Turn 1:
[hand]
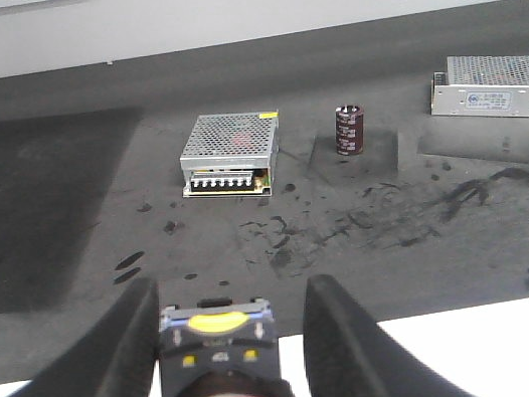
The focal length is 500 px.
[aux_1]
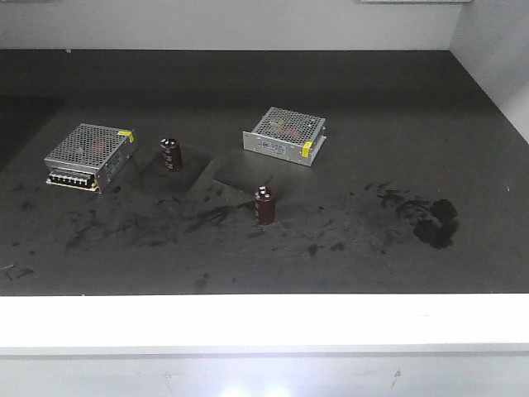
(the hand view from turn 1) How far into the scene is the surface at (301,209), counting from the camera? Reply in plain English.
The depth is 49.8 cm.

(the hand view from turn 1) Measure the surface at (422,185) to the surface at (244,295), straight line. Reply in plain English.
Close to 22.3 cm.

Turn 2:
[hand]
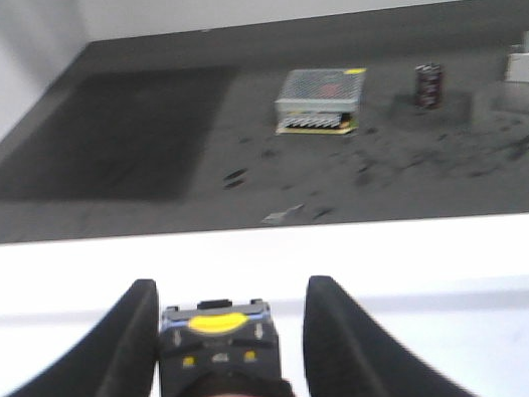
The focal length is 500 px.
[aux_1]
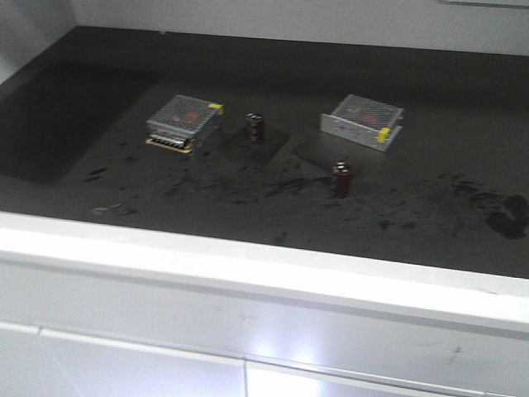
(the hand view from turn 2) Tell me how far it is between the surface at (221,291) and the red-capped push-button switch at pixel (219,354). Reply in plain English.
Roughly 29.1 cm.

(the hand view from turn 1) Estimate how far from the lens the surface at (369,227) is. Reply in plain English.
Roughly 46.6 cm from the viewpoint.

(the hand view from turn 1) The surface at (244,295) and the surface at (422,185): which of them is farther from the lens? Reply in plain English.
That would be the surface at (422,185).

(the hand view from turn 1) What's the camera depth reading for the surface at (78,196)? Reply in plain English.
Around 55.8 cm.

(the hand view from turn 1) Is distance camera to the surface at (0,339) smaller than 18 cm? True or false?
False

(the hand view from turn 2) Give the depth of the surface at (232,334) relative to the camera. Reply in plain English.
10.9 cm, roughly.

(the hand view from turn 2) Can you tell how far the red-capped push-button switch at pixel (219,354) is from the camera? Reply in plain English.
Somewhere near 10.5 cm.

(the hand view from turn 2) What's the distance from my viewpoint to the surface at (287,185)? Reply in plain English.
The camera is 53.4 cm from the surface at (287,185).

